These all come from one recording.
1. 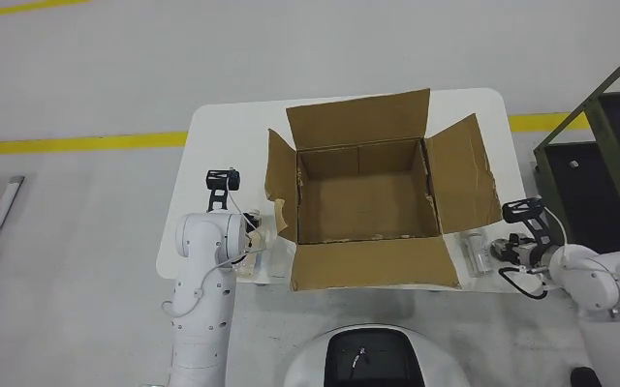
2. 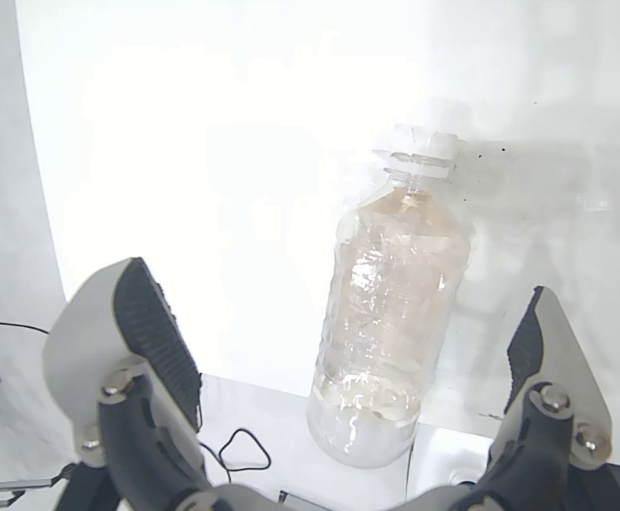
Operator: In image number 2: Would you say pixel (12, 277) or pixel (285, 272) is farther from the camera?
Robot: Pixel (12, 277)
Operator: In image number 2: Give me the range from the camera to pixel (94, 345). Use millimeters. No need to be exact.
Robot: 95mm
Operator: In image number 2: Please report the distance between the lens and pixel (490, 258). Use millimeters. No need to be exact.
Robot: 205mm
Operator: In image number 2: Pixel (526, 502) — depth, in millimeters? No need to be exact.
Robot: 61mm
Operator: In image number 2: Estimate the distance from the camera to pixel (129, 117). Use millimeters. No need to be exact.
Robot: 254mm
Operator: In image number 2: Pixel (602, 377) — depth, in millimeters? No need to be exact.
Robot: 201mm
